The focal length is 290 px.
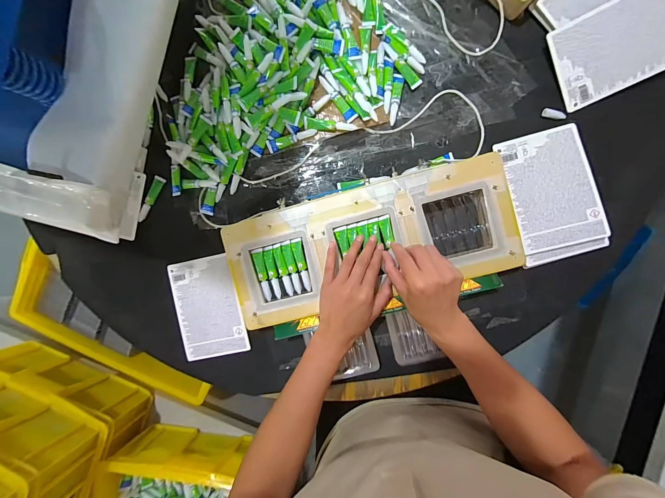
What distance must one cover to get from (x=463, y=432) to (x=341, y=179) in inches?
15.71

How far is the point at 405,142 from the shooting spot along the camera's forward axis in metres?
0.457

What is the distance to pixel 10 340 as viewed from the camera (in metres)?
1.019

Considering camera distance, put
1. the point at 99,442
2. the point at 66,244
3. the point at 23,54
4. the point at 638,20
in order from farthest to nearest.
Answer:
the point at 99,442
the point at 66,244
the point at 638,20
the point at 23,54

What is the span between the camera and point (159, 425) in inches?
27.91

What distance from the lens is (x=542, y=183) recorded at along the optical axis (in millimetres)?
424

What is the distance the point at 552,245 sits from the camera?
1.382ft

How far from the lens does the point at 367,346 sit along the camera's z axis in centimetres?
45.7

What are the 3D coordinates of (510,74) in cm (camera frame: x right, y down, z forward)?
(26.7, -26.2, 43.7)

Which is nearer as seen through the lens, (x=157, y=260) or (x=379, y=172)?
(x=379, y=172)

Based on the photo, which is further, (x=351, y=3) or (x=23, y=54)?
(x=351, y=3)

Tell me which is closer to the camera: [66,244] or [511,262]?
[511,262]

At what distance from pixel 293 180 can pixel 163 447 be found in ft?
2.142

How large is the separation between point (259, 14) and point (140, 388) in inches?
32.92

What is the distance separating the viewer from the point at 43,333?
763 millimetres

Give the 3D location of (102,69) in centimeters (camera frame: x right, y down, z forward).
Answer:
(-25.8, -20.2, 32.7)

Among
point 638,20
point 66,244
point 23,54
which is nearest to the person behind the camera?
point 23,54

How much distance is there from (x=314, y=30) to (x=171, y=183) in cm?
32.7

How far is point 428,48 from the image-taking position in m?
0.446

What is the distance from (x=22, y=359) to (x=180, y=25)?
2.611 ft

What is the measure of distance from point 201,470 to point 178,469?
0.149 ft

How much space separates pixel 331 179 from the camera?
0.476m

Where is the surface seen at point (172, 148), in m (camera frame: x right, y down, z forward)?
(-0.263, -0.166, 0.480)
